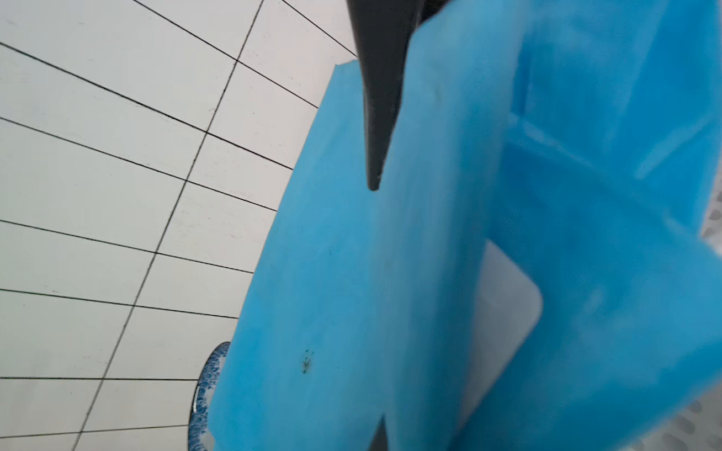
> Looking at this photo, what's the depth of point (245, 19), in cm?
Looks like 40.0cm.
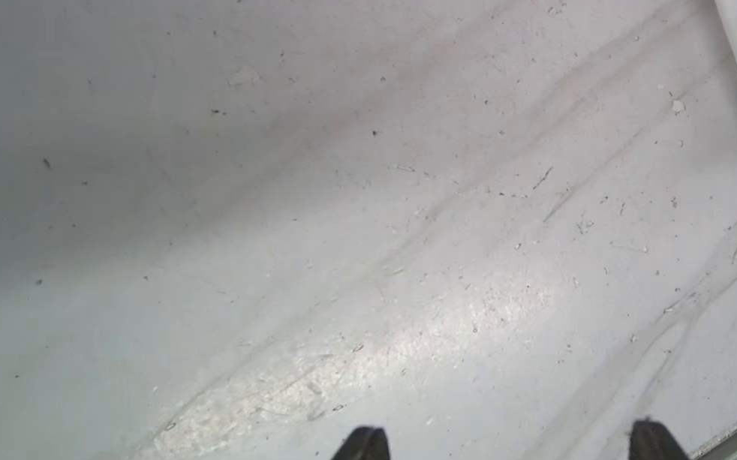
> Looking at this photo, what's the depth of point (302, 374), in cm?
Looks like 20.4cm.
